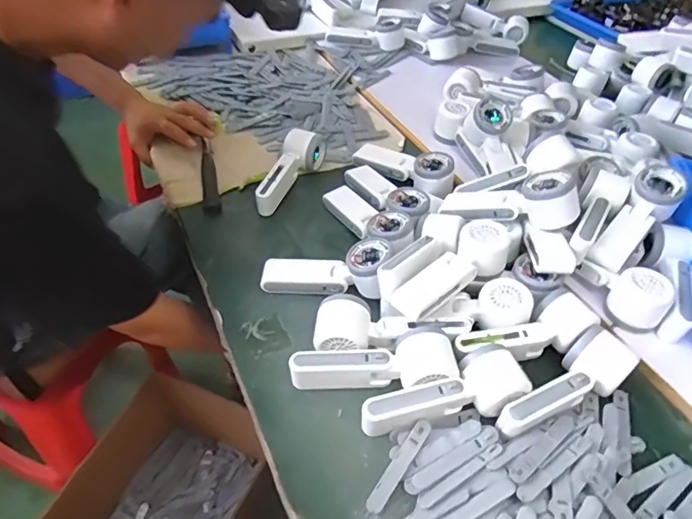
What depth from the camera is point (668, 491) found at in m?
0.45

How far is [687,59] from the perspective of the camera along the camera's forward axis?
0.95m

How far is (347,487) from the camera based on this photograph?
44.9cm

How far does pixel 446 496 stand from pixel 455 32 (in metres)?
0.94

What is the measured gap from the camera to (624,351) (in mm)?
504

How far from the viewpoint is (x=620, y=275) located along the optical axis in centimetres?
56.8

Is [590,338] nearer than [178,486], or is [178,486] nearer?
[590,338]

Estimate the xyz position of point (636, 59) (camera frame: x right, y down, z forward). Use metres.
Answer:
(0.597, -0.410, 1.006)

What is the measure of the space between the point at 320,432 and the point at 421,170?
1.351 ft

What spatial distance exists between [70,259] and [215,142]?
0.29 meters

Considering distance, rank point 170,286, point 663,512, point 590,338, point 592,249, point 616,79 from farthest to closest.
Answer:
point 616,79 > point 170,286 > point 592,249 > point 590,338 > point 663,512

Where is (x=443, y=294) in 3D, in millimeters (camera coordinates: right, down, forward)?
(108, 39, 541)

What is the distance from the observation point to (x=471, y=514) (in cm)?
42.1

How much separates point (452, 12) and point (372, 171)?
2.164ft

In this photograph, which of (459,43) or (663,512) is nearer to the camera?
(663,512)

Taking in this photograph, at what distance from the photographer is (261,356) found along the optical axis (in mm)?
541

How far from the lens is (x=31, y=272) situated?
2.128 feet

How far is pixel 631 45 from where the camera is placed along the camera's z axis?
1.06m

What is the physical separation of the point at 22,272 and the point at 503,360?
60.3 cm

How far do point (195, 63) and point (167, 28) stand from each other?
50.2 centimetres

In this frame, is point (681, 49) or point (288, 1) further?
point (681, 49)

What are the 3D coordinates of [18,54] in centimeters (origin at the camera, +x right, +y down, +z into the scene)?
(-33.8, -21.2, 50.6)

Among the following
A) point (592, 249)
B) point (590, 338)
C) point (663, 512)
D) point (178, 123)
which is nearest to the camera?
point (663, 512)
